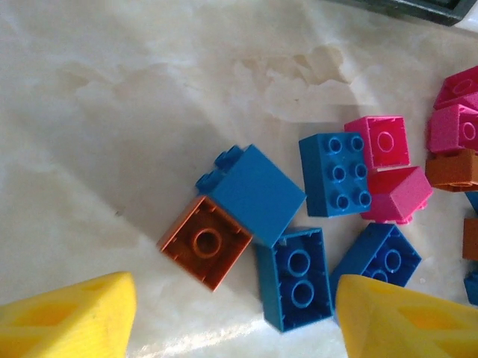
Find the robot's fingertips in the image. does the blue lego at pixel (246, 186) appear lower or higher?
Higher

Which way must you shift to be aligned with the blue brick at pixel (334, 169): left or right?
right

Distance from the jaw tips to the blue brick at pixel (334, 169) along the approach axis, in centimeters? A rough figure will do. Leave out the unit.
8

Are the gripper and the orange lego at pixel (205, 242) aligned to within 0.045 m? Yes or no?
Yes

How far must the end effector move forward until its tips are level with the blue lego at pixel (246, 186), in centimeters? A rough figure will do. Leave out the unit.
5

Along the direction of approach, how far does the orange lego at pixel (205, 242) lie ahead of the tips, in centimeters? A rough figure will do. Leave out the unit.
4

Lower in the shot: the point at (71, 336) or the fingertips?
The point at (71, 336)

